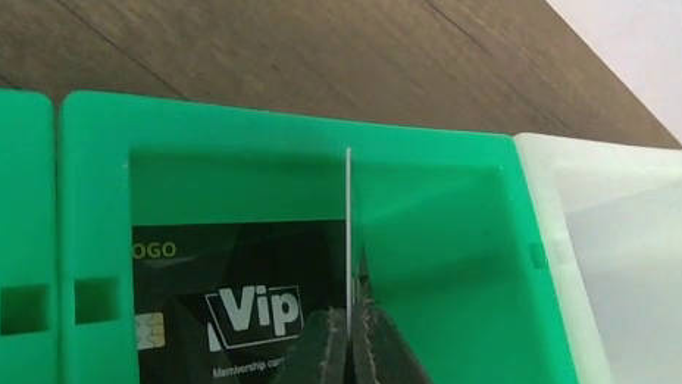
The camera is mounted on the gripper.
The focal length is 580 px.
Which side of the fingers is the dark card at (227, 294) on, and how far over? 34 mm left.
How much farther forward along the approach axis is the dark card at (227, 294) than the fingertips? 55 mm.
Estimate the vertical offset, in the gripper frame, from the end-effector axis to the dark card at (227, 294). 37 mm down.
